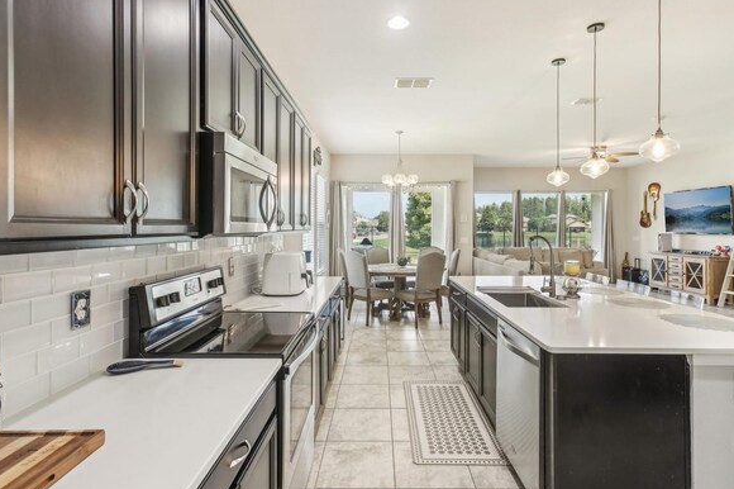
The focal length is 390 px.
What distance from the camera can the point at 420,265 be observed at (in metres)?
5.15

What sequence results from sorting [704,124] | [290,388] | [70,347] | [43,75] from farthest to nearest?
[704,124] → [290,388] → [70,347] → [43,75]

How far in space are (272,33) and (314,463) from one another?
2833mm

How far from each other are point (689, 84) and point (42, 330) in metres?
5.18

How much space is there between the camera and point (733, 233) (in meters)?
6.43

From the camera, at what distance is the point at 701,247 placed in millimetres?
7200

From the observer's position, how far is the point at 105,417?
1.02 meters

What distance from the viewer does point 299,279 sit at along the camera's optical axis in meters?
2.77

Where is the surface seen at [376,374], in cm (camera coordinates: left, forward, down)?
(-9, 358, 118)

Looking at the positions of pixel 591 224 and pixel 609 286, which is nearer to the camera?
pixel 609 286

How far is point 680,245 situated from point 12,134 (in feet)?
32.1

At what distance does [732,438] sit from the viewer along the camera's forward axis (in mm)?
1521

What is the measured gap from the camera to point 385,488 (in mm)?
2039

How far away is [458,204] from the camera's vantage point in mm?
7332

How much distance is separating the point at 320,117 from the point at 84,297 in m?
4.15

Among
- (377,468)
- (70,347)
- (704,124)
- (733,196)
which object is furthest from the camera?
(733,196)

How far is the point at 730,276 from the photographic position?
5.90m

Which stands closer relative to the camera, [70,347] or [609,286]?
[70,347]

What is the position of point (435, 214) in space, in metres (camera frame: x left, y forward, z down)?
(-1.39, 7.72, -0.60)

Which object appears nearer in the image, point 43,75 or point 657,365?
point 43,75

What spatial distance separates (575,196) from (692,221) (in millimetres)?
2251

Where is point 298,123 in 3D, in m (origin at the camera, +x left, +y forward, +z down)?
(0.55, 3.14, -0.97)

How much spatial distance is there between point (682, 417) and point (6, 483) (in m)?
2.09
